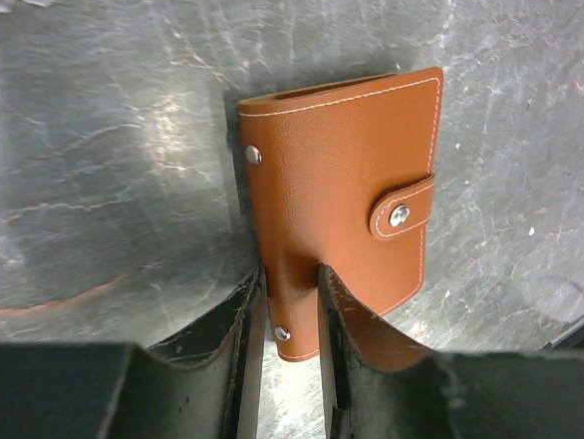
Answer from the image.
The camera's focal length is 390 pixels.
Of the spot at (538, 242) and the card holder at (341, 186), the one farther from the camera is the spot at (538, 242).
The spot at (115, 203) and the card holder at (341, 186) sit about 3 inches from each other.
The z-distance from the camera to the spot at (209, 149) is 5 inches.
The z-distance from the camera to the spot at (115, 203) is 4 inches.
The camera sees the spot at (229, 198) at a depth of 5 inches.
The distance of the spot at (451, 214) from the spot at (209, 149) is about 6 inches.
